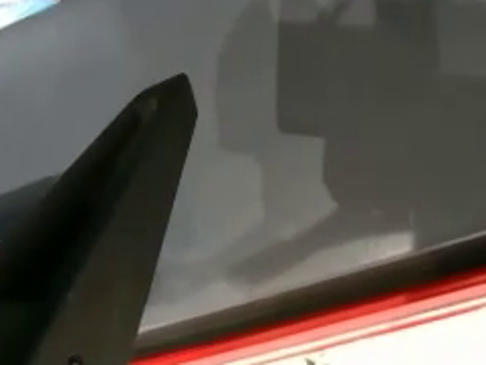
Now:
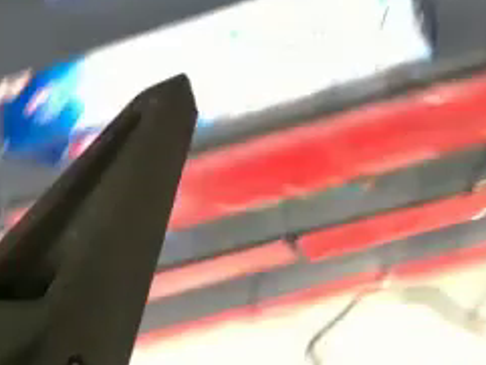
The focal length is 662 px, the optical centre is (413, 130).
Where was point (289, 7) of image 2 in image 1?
out of view
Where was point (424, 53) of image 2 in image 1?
hidden
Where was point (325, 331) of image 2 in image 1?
hidden
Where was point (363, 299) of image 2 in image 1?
hidden
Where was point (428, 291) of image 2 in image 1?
hidden
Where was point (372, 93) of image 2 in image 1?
out of view
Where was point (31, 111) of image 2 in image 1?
out of view
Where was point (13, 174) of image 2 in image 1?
out of view
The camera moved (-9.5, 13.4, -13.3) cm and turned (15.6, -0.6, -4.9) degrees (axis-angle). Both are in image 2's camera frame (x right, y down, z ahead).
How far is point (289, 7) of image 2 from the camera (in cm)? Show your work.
Same point in image 1: out of view, so can't triangulate
Estimated depth: about 28.6 cm
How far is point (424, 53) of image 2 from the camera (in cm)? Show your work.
Same point in image 1: hidden, so can't triangulate
Estimated depth: about 30.4 cm
